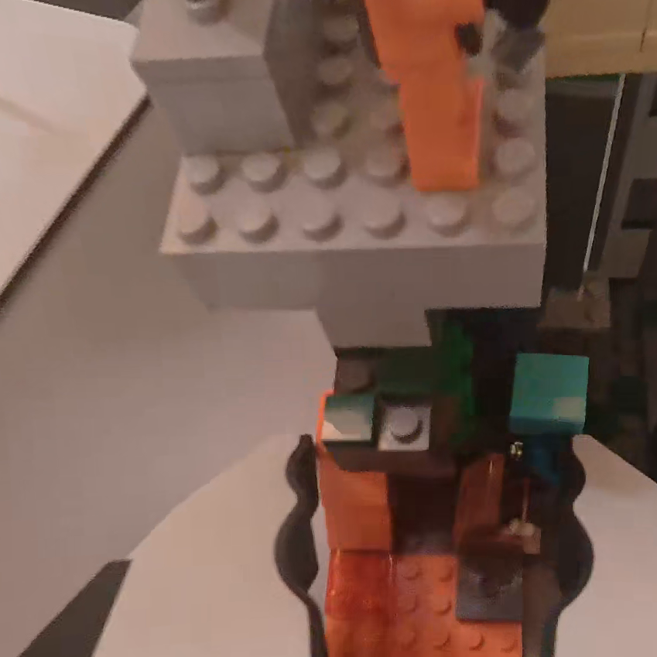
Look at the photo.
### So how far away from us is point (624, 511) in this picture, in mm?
90 mm

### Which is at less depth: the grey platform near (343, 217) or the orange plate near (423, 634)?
the grey platform

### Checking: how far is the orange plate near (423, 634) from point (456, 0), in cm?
12.4 cm

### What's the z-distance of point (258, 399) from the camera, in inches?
7.4 in

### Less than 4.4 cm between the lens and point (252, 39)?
no

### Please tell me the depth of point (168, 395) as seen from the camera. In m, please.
0.196 m

